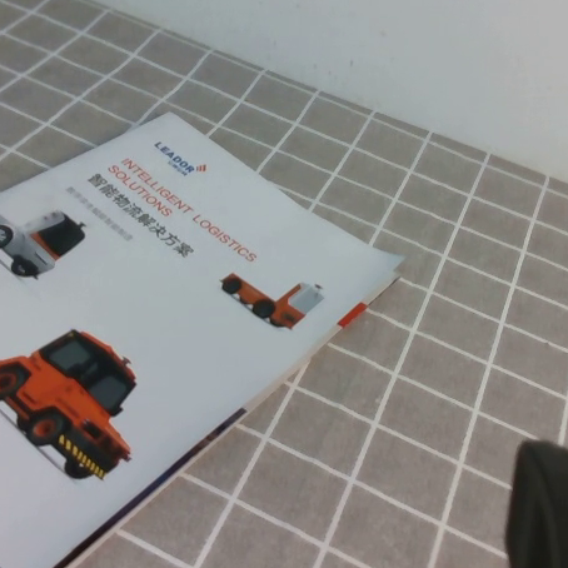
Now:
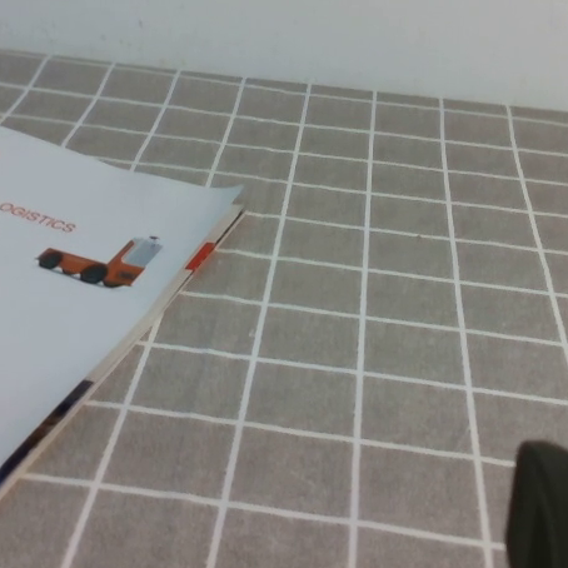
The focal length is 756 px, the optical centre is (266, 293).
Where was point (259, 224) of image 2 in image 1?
[408, 293]
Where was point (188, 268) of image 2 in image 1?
[340, 323]
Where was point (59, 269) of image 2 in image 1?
[237, 296]
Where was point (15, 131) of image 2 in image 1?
[223, 149]
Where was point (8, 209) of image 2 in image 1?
[206, 226]
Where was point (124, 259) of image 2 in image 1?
[290, 301]
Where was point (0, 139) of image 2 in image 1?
[210, 154]
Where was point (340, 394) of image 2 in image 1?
[439, 479]
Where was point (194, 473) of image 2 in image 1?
[307, 513]
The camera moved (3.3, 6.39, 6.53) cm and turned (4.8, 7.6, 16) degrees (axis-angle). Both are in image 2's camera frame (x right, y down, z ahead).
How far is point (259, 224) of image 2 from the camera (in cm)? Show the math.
In image 1: (408, 293)
Lens distortion: small
With the camera's turn undone = (408, 293) rotated by (-4.8, -7.6, -16) degrees = (311, 330)
Shift in y = 330 − 224 = 106 px
Pixels from centre = 330 − 293 = 37 px
Depth = (focal length × move down − pixels from centre × move ahead) / shift = (756 × 6.39 − 37 × 6.53) / 106 = (4830.84 − 241.61) / 106 = 4589.23 / 106 = 43.3 cm
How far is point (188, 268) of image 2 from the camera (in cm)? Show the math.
In image 1: (340, 323)
Lens distortion: small
With the camera's turn undone = (340, 323) rotated by (-4.8, -7.6, -16) degrees = (255, 378)
Shift in y = 378 − 268 = 110 px
Pixels from centre = 378 − 293 = 85 px
Depth = (focal length × move down − pixels from centre × move ahead) / shift = (756 × 6.39 − 85 × 6.53) / 110 = (4830.84 − 555.05) / 110 = 4275.79 / 110 = 38.9 cm
